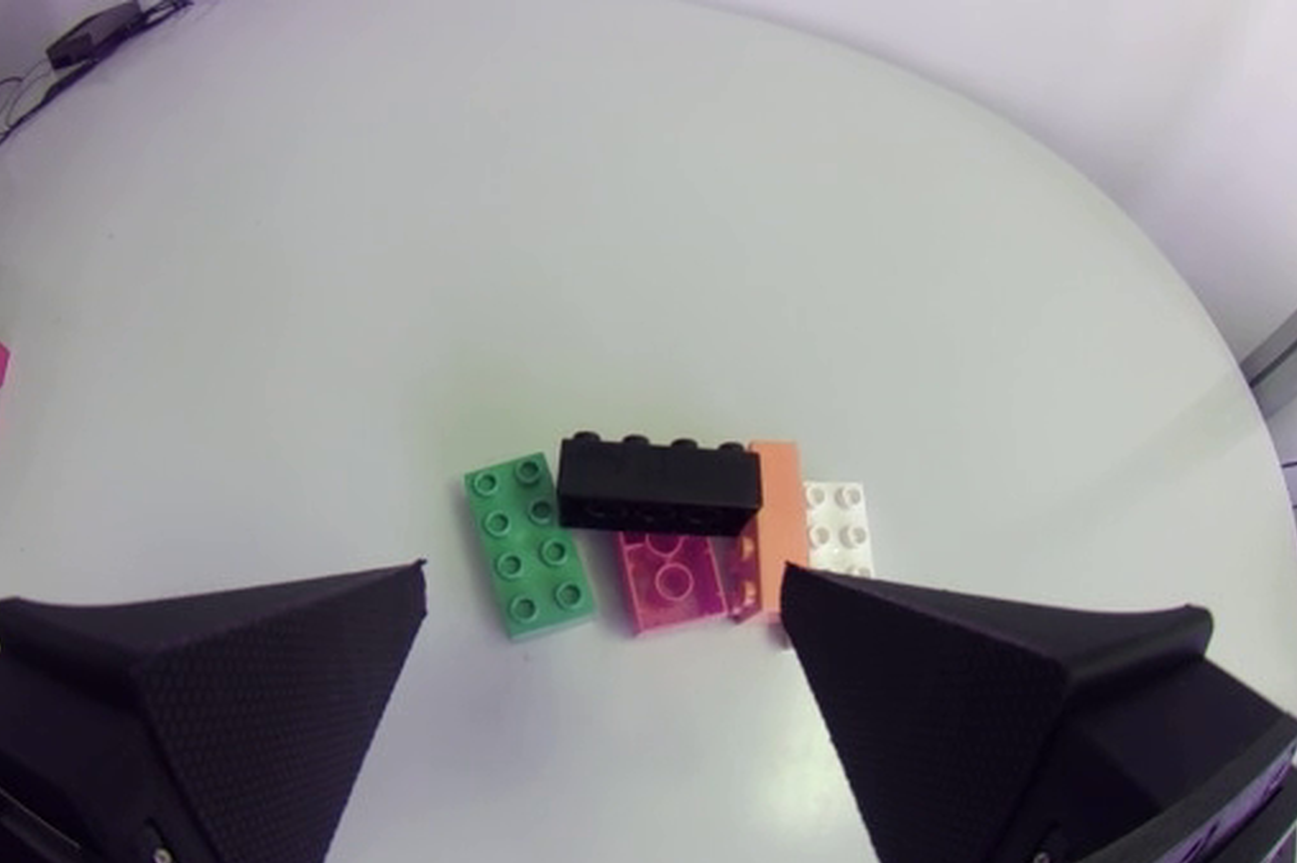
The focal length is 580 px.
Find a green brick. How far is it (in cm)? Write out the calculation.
Position in the image: (527, 542)
Endpoints: (485, 559), (568, 533)
Apparent size = √((568 - 485)² + (559 - 533)²) = 87 px
Actual size ≈ 3.1 cm
Distance from the camera = focal length × actual size / apparent size = 580 × 3.1 / 87 = 20.7 cm
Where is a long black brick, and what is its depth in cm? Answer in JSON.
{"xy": [659, 478], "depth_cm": 17.4}
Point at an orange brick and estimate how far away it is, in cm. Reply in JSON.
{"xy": [779, 514], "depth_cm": 19.8}
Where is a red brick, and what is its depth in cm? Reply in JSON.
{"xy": [677, 580], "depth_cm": 19.7}
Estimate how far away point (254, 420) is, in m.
0.235
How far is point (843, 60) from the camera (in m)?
0.446
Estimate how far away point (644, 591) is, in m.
0.196
